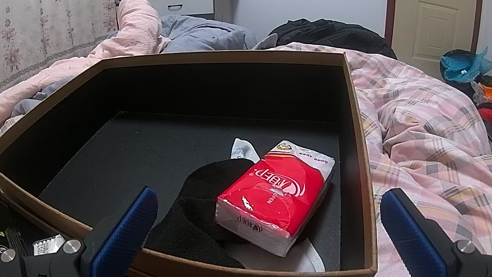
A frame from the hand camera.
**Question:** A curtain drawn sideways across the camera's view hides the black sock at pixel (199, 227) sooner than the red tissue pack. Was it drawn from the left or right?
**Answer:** left

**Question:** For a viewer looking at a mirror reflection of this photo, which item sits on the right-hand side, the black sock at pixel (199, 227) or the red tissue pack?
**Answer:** the black sock

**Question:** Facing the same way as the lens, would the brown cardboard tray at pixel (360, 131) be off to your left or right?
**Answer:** right

